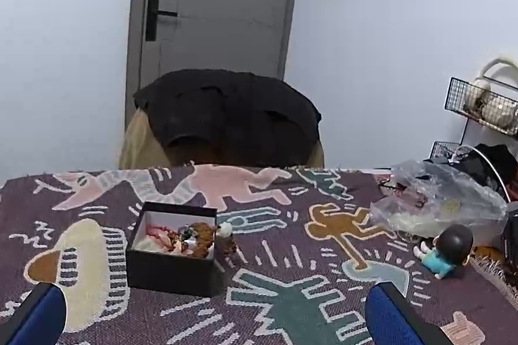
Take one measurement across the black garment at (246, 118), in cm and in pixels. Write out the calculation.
Real size ≈ 47.9 cm
Edge pixels: (137, 106), (317, 127)
Size in pixels = √((317 − 137)² + (127 − 106)²) = 181 px
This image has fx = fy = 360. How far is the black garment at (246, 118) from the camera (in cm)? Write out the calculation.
Distance = focal length × real size ÷ size in pixels = 360 × 47.9 ÷ 181 = 95.3 cm
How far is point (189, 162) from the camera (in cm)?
88.1
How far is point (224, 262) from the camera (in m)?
0.490
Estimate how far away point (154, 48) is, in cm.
173.7
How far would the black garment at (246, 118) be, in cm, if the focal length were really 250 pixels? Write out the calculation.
Distance = focal length × real size ÷ size in pixels = 250 × 47.9 ÷ 181 = 66.2 cm
